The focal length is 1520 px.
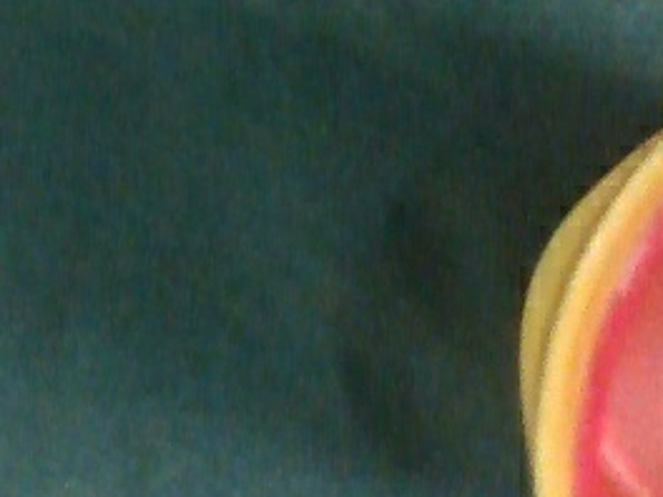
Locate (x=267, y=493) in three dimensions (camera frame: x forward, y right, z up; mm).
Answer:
(211, -9, -33)

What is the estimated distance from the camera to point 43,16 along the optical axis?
20.8 cm

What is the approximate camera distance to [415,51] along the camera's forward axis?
0.209m

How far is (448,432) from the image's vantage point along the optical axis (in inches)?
8.30

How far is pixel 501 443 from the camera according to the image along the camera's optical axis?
0.692 feet

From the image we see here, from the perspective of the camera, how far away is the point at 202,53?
20.8 cm

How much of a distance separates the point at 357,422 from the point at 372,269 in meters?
0.021

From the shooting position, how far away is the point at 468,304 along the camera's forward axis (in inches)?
8.27

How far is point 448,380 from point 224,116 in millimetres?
47

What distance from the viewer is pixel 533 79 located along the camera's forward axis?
209 millimetres

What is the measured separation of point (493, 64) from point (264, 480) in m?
0.065

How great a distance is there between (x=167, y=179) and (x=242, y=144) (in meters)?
0.011

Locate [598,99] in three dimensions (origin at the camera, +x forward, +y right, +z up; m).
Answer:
(0.209, 0.037, 0.020)

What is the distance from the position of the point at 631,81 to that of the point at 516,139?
1.8 centimetres

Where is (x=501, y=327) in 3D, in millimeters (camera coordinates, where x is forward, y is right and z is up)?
(210, 23, -11)

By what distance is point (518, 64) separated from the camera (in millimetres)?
209

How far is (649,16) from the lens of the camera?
0.686 ft

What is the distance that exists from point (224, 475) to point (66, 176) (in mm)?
46
